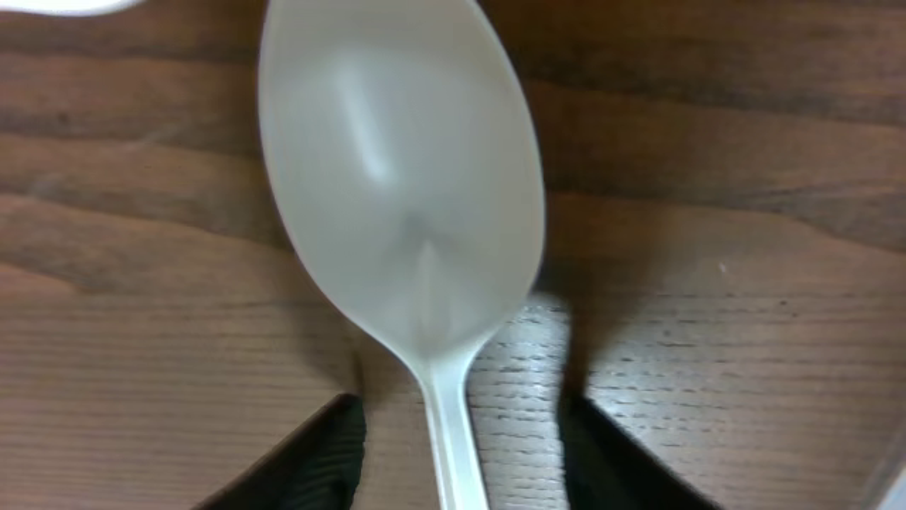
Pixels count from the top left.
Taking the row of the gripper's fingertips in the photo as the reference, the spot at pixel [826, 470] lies below it.
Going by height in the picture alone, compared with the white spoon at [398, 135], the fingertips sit lower.
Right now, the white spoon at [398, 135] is 5.9 cm from the gripper tips.
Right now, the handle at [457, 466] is 1.6 cm from the gripper tips.
